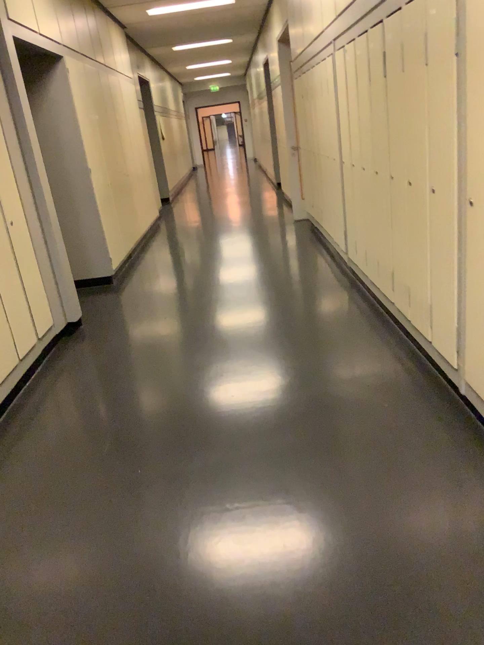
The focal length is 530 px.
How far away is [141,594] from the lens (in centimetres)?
171

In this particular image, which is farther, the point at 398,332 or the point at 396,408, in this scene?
the point at 398,332

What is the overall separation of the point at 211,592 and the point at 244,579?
111mm

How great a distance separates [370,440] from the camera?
234 cm

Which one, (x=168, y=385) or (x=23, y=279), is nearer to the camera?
(x=168, y=385)

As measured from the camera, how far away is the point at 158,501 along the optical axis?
2.14 m

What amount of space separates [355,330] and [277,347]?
56 cm

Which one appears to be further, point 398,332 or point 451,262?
point 398,332

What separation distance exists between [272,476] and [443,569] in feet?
2.46

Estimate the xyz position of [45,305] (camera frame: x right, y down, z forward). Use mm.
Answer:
(-1384, -75, 3785)

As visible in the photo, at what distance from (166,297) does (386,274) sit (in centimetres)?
207

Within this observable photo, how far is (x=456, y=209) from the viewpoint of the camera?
215 cm

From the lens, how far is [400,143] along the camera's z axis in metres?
2.77

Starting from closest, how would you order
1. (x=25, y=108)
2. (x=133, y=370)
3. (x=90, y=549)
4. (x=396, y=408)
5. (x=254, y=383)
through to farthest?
(x=90, y=549) → (x=396, y=408) → (x=254, y=383) → (x=133, y=370) → (x=25, y=108)

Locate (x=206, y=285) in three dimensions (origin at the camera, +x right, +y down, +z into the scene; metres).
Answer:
(-0.32, -0.28, 4.95)

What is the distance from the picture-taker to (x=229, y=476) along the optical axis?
224 centimetres

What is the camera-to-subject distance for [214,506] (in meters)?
2.07

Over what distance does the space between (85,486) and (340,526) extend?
110cm

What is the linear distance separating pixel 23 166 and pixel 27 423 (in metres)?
1.81

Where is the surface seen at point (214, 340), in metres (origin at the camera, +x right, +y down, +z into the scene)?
(-0.18, 0.17, 3.67)

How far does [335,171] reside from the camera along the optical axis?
15.1 feet

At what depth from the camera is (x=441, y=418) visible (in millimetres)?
2449

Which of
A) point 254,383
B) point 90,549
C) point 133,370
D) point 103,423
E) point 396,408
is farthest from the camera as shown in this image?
point 133,370
